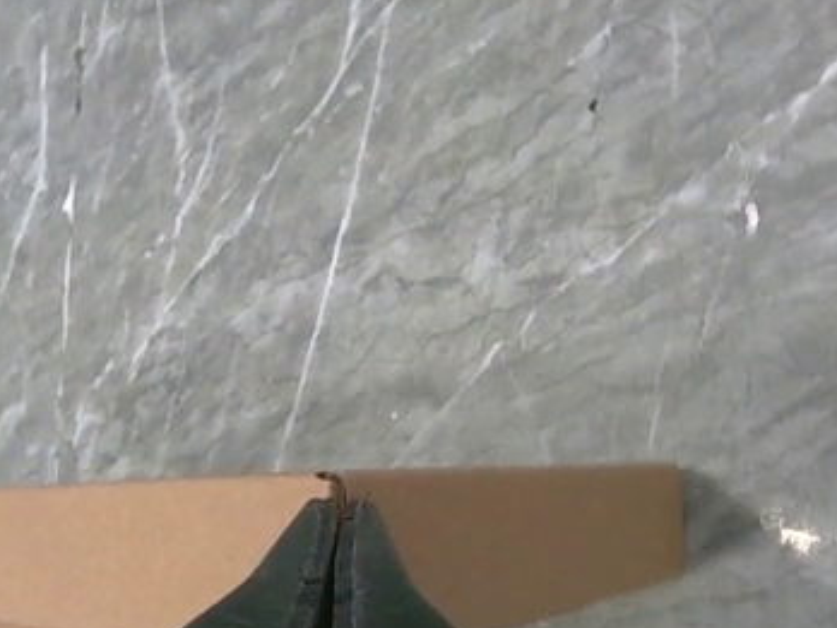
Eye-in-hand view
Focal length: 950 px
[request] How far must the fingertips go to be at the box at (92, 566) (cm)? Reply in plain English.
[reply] The box at (92, 566) lies roughly 7.6 centimetres from the fingertips.
